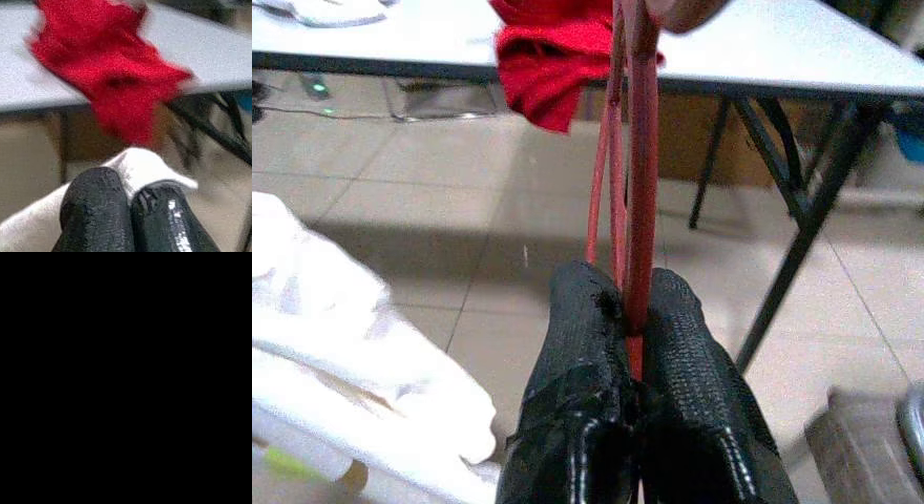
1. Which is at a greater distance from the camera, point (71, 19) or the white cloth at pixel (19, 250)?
point (71, 19)
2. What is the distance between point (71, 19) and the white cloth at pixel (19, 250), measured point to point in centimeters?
52.4 centimetres
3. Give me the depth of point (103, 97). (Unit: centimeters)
50.8 centimetres
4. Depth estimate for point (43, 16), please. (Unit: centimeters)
61.1 centimetres
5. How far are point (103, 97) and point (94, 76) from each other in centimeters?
3.0 centimetres
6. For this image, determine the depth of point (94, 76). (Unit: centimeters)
51.4 centimetres
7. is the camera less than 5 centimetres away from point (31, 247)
no
